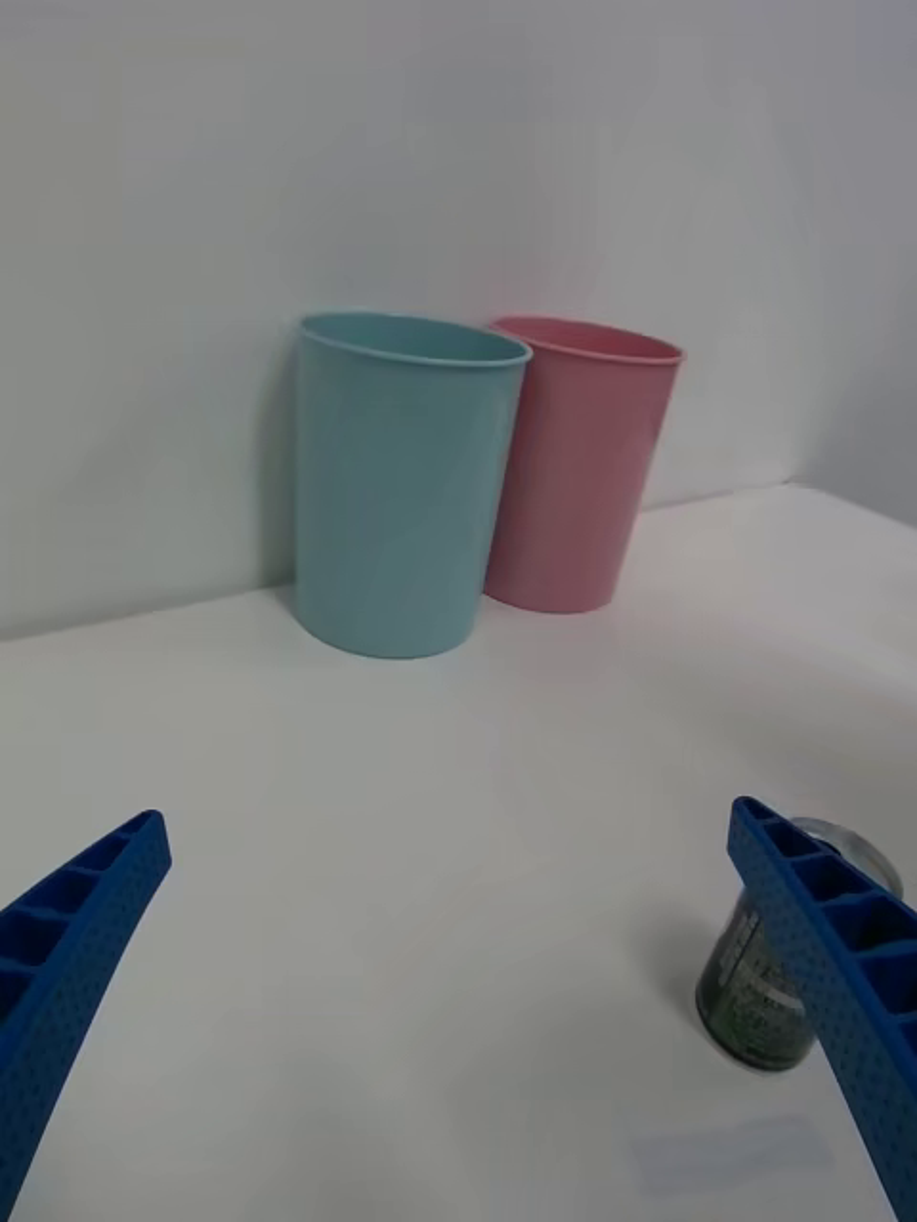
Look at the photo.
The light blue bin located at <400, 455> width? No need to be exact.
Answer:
Around 15 centimetres across.
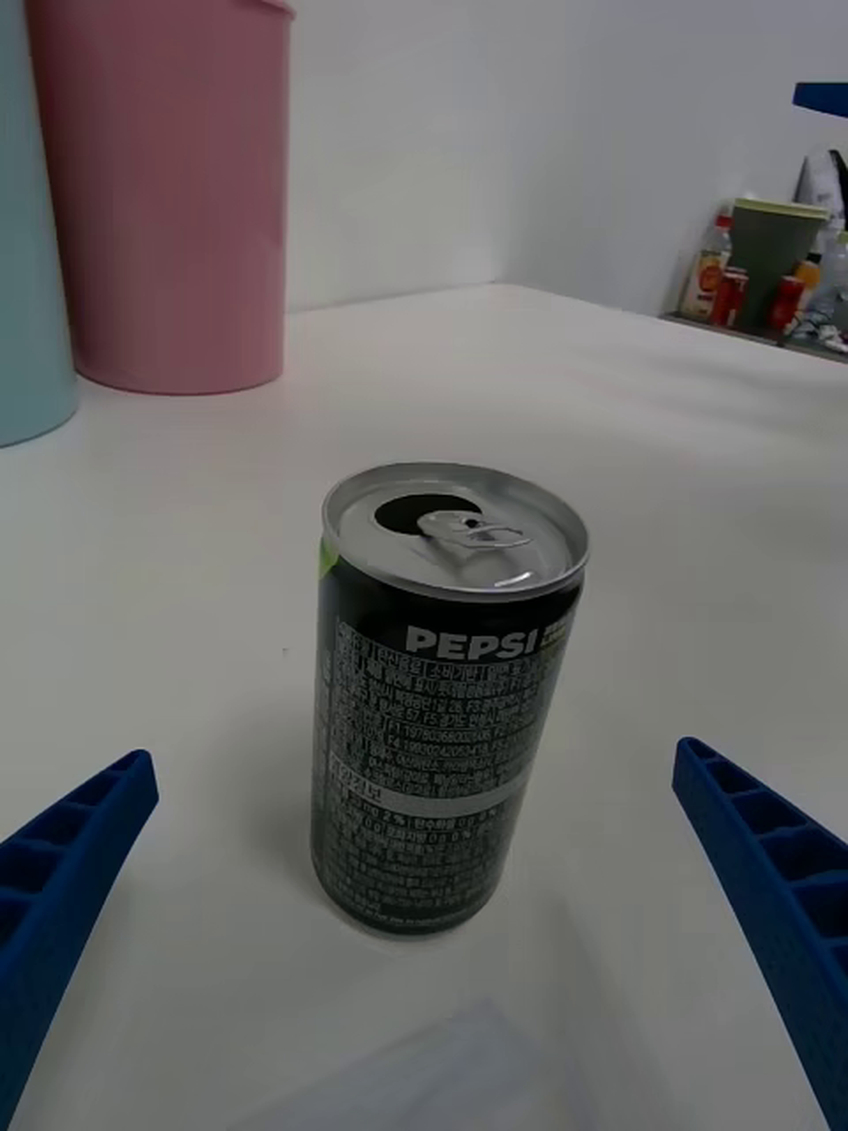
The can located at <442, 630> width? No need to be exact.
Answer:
Around 5 centimetres across.
